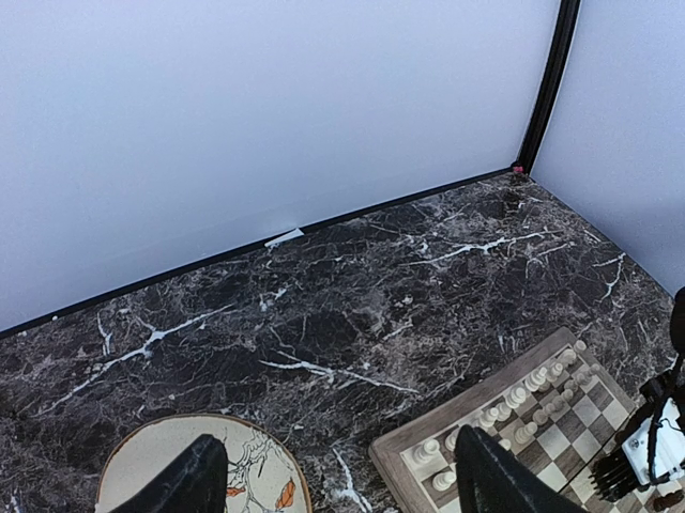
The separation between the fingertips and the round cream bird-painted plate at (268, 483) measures 242mm.
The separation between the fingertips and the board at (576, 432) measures 343mm.
